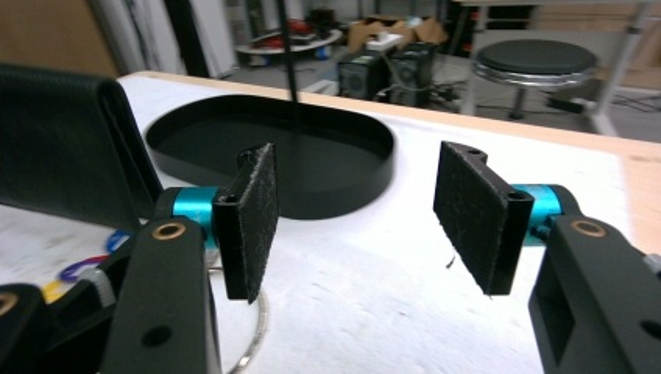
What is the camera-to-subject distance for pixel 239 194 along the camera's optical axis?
3.11 inches

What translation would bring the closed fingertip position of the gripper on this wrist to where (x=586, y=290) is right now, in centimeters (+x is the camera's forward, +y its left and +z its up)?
(-5.5, -3.5, -1.1)

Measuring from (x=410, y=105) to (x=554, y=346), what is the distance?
177.8cm

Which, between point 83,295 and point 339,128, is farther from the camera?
point 339,128

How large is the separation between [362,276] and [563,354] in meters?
0.172

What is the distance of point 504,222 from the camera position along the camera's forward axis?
0.076 meters

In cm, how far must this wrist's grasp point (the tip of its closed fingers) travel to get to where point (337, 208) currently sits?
16.7

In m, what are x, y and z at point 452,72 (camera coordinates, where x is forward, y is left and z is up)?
(2.425, -0.879, 0.819)

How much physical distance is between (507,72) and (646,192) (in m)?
0.737

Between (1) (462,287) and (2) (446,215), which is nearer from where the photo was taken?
(2) (446,215)

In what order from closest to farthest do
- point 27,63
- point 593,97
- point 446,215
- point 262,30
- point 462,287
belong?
point 446,215
point 462,287
point 27,63
point 593,97
point 262,30

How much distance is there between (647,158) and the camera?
0.322 meters

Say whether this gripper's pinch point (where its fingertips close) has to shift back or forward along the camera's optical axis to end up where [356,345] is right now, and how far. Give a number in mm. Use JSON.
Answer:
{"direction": "forward", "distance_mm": 82}

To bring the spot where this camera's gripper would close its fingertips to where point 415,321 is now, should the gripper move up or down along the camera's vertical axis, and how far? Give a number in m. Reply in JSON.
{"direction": "down", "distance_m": 0.075}

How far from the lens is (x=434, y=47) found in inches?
69.50

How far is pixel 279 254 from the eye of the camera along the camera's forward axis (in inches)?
10.07

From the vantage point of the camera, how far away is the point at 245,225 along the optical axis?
0.078m

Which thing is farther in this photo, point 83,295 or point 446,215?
point 446,215

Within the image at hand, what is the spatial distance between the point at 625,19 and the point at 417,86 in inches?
39.78

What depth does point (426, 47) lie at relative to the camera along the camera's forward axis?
1.757 metres

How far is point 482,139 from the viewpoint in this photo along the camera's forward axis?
367 millimetres

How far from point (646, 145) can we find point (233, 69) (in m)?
2.576

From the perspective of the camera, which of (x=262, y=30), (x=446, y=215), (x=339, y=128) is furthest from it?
(x=262, y=30)

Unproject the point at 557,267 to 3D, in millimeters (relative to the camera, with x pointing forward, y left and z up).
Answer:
(69, -47, -17)

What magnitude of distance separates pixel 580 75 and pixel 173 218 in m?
1.070

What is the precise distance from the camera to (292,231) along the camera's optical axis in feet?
0.904

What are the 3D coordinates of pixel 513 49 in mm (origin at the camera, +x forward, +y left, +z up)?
(1006, -548, 411)
